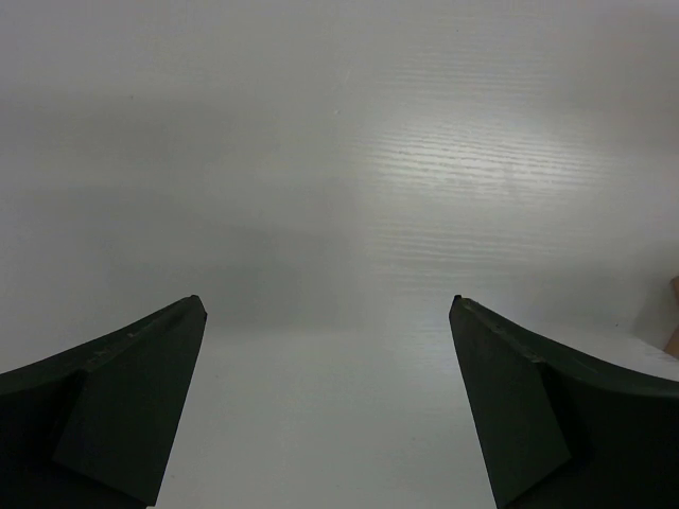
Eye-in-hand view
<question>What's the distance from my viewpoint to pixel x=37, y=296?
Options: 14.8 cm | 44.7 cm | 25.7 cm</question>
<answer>25.7 cm</answer>
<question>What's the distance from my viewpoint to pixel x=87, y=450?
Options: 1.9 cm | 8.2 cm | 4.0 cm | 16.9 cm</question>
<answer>8.2 cm</answer>
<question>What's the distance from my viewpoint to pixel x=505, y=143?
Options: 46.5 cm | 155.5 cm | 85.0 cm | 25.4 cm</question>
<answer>25.4 cm</answer>
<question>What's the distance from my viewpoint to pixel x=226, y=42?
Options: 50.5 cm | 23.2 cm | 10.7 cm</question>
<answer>23.2 cm</answer>
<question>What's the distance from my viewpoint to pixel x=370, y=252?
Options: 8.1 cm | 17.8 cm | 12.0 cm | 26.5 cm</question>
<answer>26.5 cm</answer>
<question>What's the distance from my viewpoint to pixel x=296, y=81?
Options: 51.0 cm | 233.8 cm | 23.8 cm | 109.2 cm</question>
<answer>23.8 cm</answer>
